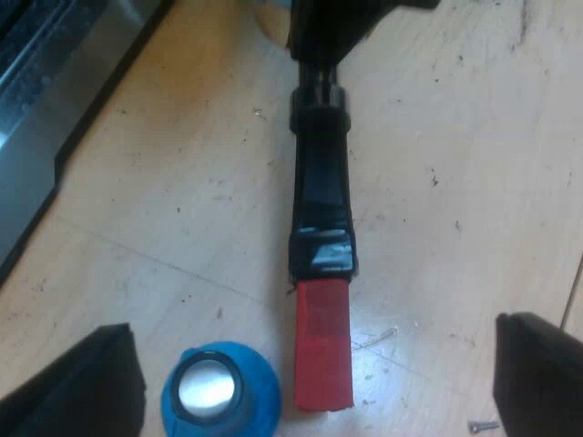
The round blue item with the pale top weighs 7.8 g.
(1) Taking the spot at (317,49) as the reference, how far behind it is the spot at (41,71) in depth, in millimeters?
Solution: I'd say 35 mm.
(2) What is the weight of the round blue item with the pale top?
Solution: 7.8 g
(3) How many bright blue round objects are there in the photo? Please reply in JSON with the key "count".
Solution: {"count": 1}
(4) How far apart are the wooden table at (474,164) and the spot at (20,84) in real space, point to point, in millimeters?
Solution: It's about 218 mm.
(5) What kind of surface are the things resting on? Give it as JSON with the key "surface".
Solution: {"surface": "scuffed light wood"}
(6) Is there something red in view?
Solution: Yes, there is.
